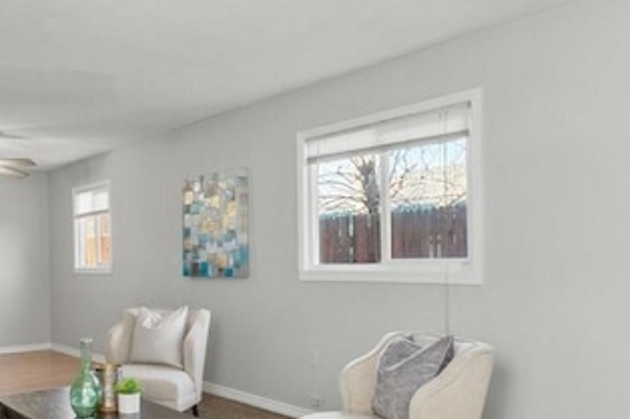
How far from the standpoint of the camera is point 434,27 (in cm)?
373

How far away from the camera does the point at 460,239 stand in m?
3.87

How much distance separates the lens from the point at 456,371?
2.68 meters

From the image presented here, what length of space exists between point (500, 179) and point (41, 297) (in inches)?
259

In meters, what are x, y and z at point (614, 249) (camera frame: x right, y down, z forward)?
(1.41, 0.21, 3.27)

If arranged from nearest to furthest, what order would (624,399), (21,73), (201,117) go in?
(624,399), (21,73), (201,117)

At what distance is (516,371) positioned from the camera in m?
3.53

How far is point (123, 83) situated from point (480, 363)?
10.3 ft

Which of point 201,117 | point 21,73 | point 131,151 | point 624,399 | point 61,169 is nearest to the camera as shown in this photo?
point 624,399

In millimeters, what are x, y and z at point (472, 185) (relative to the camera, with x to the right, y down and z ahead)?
(869, -122, 3808)

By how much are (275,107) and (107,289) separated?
3294mm

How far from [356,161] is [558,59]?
143 cm

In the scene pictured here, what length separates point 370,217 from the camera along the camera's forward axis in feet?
14.4

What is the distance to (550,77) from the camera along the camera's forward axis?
3.55m

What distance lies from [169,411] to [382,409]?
1043mm

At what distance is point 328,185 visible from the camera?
15.3 ft

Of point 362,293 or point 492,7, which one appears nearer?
point 492,7

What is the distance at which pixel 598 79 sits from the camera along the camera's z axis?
3384 mm

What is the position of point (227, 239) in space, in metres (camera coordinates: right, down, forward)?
(-0.75, 0.26, 5.32)

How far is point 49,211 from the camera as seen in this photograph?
824 centimetres

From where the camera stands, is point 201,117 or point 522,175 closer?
point 522,175

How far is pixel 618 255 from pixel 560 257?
0.88 ft

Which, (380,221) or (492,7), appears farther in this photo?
(380,221)
